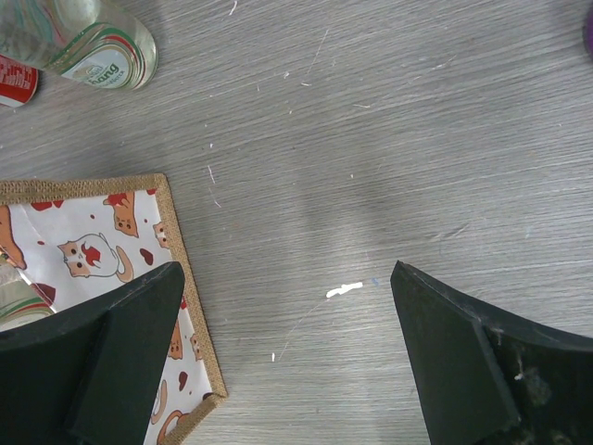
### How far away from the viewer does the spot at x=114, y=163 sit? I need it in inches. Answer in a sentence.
It's 13.6 inches away.

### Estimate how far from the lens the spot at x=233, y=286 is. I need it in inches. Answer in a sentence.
The camera is 12.9 inches from the spot at x=233, y=286.

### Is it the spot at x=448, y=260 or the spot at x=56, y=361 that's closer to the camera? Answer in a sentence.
The spot at x=56, y=361 sits closer.

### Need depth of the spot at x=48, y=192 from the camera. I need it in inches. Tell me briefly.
Roughly 8.7 inches.

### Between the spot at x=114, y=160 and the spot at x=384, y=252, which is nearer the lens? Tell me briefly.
The spot at x=384, y=252, it seems.

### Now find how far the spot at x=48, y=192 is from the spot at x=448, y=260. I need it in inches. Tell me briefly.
Roughly 10.9 inches in a straight line.

